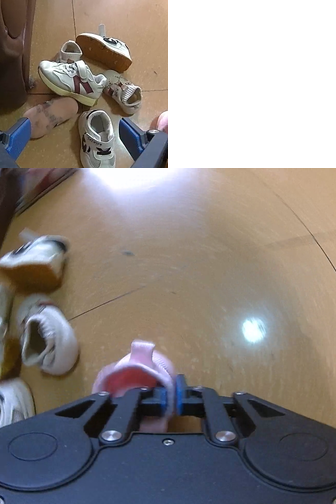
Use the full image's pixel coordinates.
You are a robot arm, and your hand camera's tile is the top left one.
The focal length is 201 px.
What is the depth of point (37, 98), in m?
0.485
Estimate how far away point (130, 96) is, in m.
0.461
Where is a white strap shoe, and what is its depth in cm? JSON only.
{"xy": [97, 142], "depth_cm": 37.5}
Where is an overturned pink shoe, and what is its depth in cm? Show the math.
Position in the image: (50, 115)
Edges: (45, 101), (56, 126)
Size in the image = √((56 - 45)² + (126 - 101)²) = 27 px
True size ≈ 5.9 cm
Distance from the camera = focal length · true size / size in the image = 201 · 5.9 / 27 = 43.9 cm
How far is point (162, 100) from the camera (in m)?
0.524
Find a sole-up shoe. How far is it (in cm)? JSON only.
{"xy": [104, 52], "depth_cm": 52.2}
